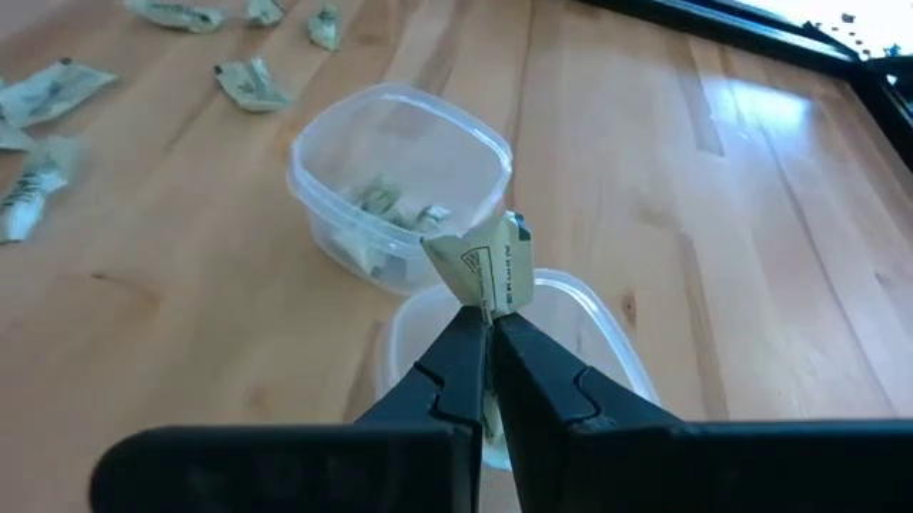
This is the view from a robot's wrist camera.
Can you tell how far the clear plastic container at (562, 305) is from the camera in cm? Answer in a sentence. Its depth is about 17.8 cm.
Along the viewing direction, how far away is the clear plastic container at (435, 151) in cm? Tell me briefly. Close to 25.7 cm.
